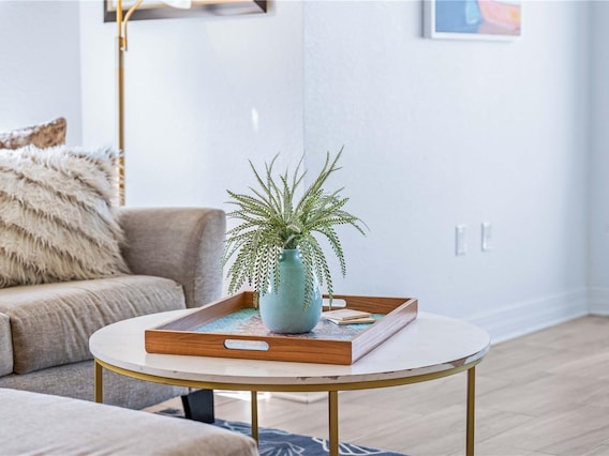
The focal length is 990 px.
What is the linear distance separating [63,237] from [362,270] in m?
1.07

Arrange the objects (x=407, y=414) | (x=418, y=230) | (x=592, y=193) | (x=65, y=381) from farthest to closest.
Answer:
(x=592, y=193) → (x=418, y=230) → (x=407, y=414) → (x=65, y=381)

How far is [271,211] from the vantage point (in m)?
1.95

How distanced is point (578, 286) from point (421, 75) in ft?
5.20

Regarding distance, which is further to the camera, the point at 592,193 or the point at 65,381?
the point at 592,193

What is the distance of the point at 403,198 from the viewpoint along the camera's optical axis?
11.9 ft

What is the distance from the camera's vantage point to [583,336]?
419cm

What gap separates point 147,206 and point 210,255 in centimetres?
80

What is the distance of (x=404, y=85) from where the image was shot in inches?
142

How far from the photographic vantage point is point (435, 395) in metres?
3.21

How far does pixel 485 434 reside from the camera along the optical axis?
2.79 metres

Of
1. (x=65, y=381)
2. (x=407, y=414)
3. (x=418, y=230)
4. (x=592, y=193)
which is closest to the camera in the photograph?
(x=65, y=381)

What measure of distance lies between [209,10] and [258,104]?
1.30 feet

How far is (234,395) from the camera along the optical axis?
3.26 m

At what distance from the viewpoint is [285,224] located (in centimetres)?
195

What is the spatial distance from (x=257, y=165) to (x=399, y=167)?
578 mm

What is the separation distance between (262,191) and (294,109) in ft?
1.00

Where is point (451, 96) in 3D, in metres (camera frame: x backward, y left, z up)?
(-3.83, -0.57, 0.51)

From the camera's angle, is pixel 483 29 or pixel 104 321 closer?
pixel 104 321

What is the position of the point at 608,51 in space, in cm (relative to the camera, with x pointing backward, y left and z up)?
(-464, -143, 83)

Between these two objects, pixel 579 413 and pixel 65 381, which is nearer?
pixel 65 381

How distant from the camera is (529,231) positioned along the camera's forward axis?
4.32m

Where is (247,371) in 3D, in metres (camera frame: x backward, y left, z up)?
(-1.70, 0.10, -0.25)
